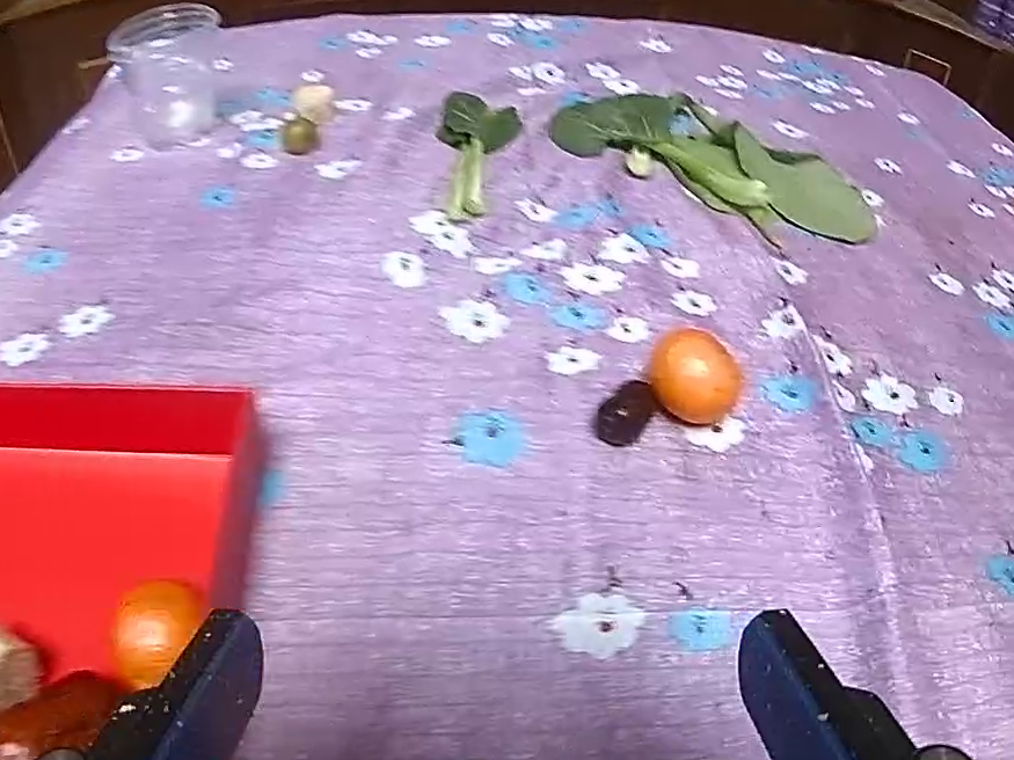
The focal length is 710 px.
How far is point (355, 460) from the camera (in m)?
0.25
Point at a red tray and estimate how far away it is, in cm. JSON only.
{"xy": [6, 504], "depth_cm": 21.6}
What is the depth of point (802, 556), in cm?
22.8
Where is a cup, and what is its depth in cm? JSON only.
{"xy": [160, 49], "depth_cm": 36.9}
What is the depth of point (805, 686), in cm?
8.7
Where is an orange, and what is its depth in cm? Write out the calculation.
Pixel: (694, 379)
Opposite edges: (658, 340), (729, 411)
Apparent size = √((729 − 658)² + (411 − 340)²) = 100 px
Physical size ≈ 3.7 cm
Depth = focal length × physical size ÷ apparent size = 710 × 3.7 ÷ 100 = 26.3 cm
